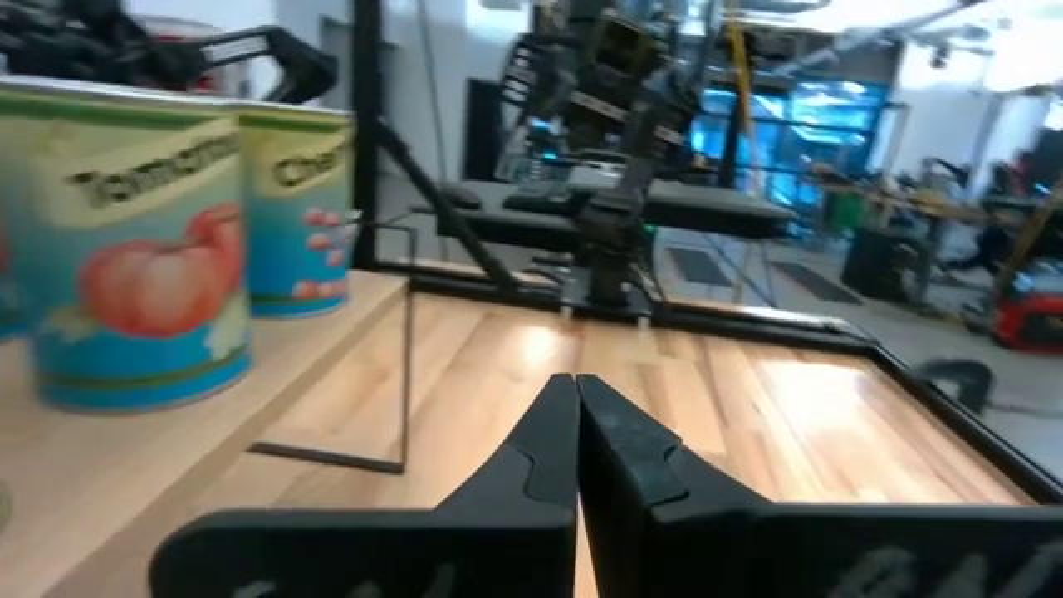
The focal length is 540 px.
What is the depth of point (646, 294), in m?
0.78
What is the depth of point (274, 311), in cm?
26.0
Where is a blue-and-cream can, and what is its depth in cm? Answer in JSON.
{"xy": [133, 249], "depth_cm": 16.2}
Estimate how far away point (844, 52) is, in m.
5.00
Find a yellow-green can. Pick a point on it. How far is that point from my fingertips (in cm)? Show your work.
Where the fingertips would meet: pixel (582, 394), depth ≈ 10.9 cm
Yellow-green can: pixel (299, 200), depth ≈ 24.8 cm
Ahead = object depth − fingertip depth = 24.8 − 10.9 = 13.9 cm
Right of the fingertips ≈ -11.7 cm
Down from the fingertips ≈ -6.6 cm
Straight-line distance = √(ahead² + right² + down²) = √(13.9² + (-11.7)² + (-6.6)²) = 19.3 cm
